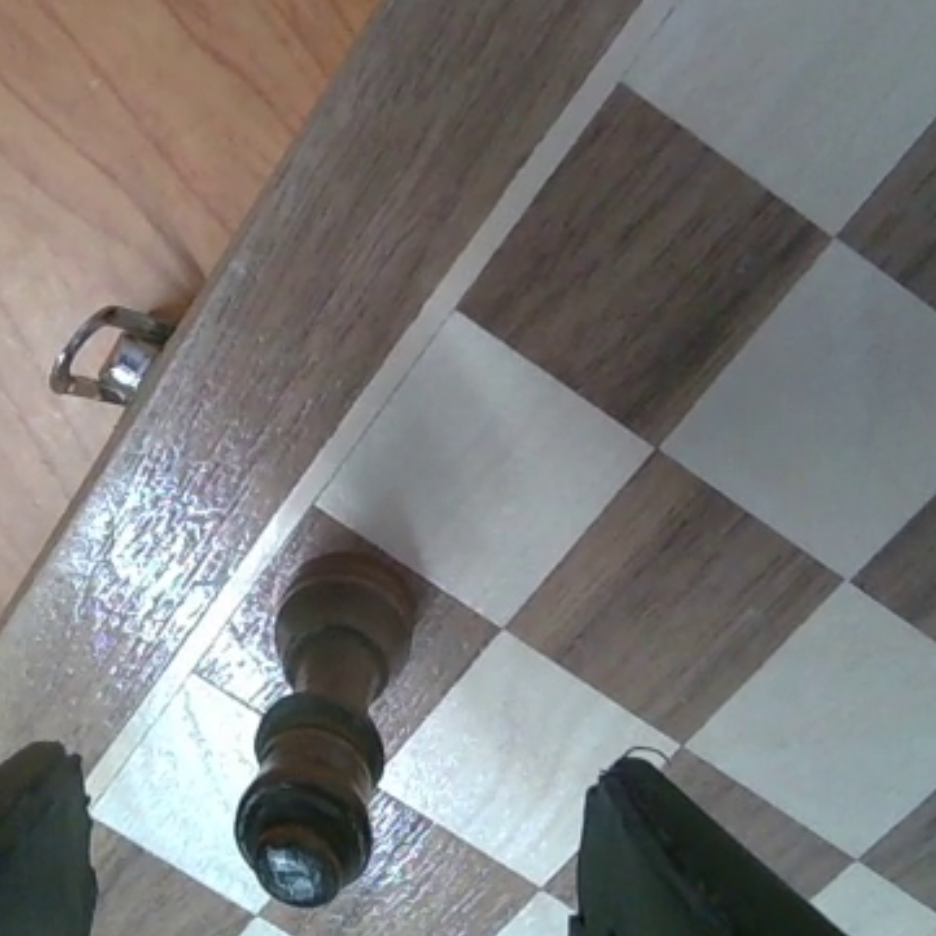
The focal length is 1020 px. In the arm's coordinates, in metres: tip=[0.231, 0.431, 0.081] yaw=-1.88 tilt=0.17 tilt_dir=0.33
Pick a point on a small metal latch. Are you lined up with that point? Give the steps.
Small metal latch: pixel (143, 333)
Where the gripper would land: (344, 806)
Gap right in the picture ≈ -0.033 m
Gap up in the picture ≈ 0.034 m
Picture right, in the arm's axes = (cos(yaw), sin(yaw)) = (cos(-1.88), sin(-1.88)) = (-0.304, -0.953)
Picture up, in the arm's axes = (-sin(yaw), cos(yaw)) = (0.953, -0.304)
Move = gap right × picture right + gap up × picture up = -0.033 × (-0.304, -0.953) + 0.034 × (0.953, -0.304) = (0.042, 0.021) m
New position = tip + move = (0.231, 0.431) + (0.042, 0.021) = (0.273, 0.452) m
Distance to move = √(0.042² + 0.021²) = 0.047 m
Lined up (within 0.02 m)? 0.047 ≥ 0.02, so no
